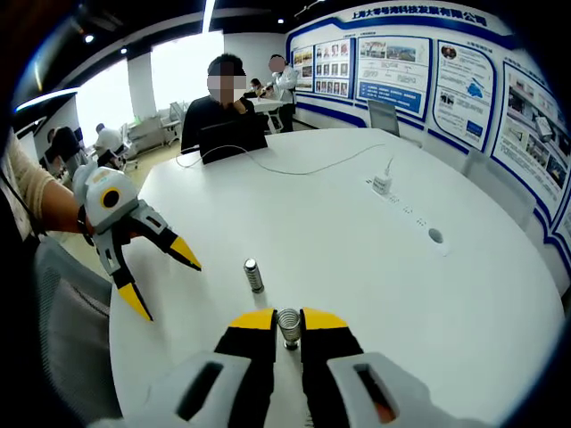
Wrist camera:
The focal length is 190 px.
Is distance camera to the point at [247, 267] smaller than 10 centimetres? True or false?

False.

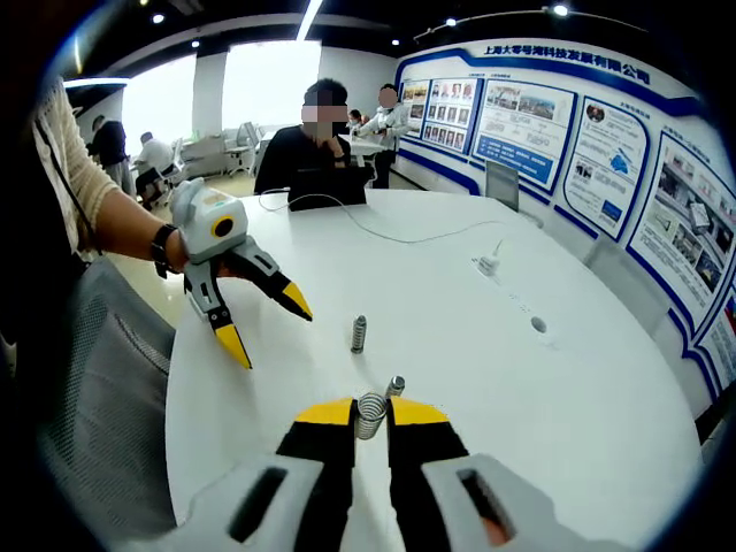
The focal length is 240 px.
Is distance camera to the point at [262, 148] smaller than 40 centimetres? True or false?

False.

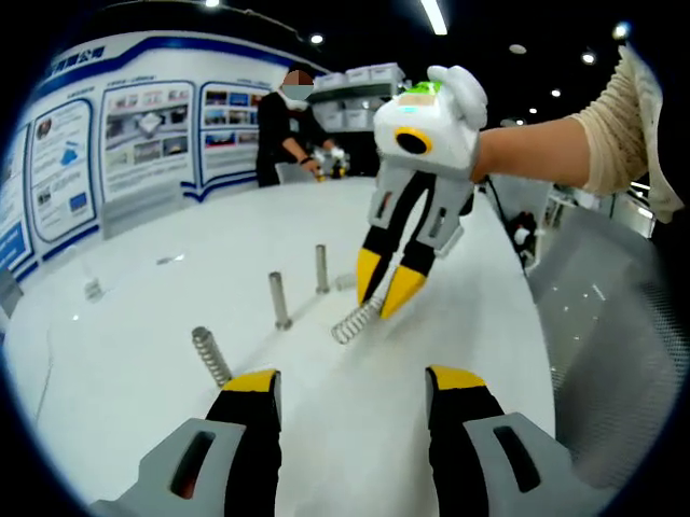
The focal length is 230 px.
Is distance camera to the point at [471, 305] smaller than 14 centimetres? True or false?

False.

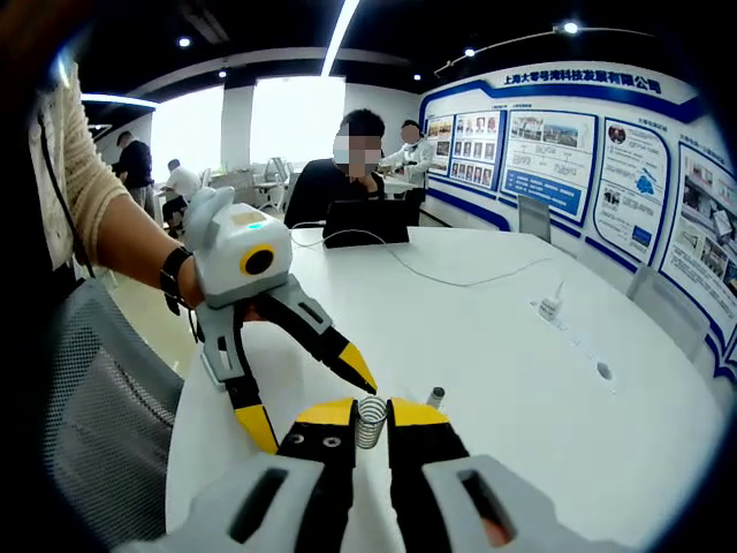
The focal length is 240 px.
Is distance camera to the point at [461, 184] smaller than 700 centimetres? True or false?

True.

